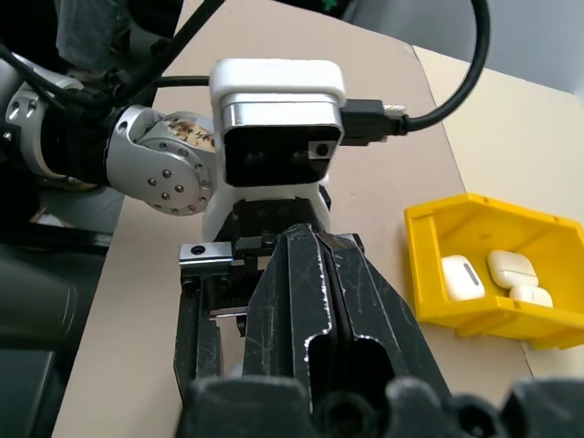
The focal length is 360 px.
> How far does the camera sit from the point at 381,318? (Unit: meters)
0.063 meters
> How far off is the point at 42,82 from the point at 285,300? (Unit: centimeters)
21.9 centimeters
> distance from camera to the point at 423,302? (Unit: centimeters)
31.2 centimeters
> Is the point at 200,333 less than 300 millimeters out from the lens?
yes
